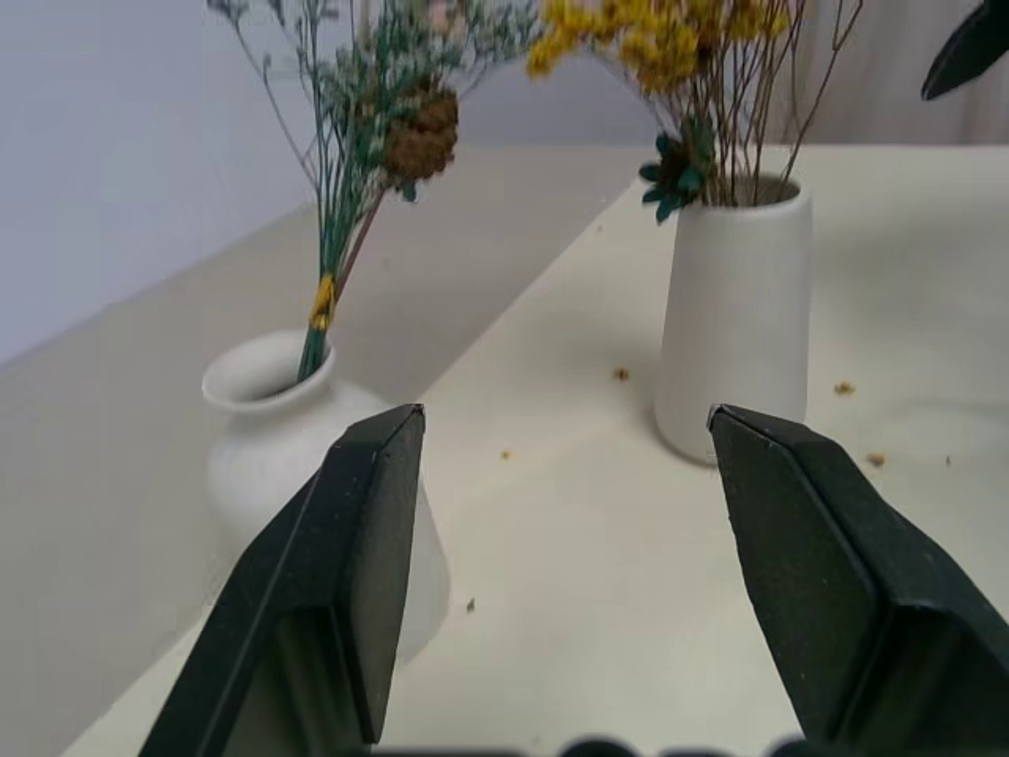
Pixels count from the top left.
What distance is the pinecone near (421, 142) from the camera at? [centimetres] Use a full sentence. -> The pinecone near (421, 142) sits 20.9 centimetres from the camera.
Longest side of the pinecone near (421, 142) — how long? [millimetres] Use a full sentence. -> Measured end to end, the pinecone near (421, 142) is approximately 31 millimetres.
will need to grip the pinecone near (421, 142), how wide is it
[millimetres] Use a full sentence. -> Edge to edge, the pinecone near (421, 142) spans 19 millimetres.
